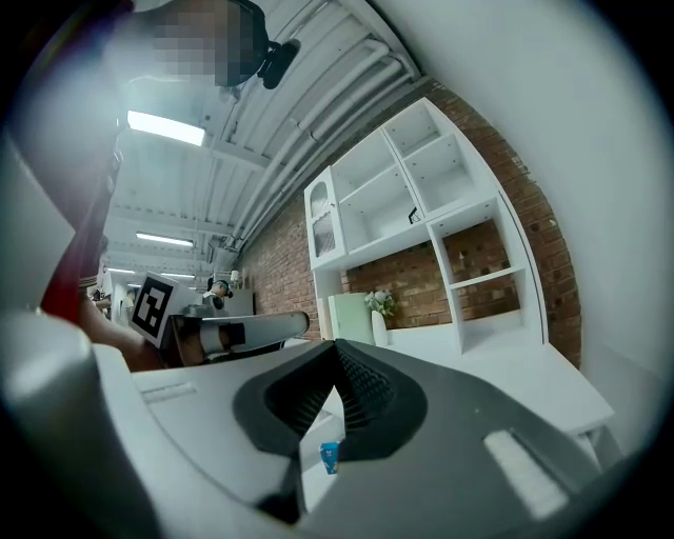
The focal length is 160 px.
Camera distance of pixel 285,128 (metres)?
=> roughly 1.434 metres
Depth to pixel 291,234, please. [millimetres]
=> roughly 1912 millimetres
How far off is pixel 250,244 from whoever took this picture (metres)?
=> roughly 3.222 metres
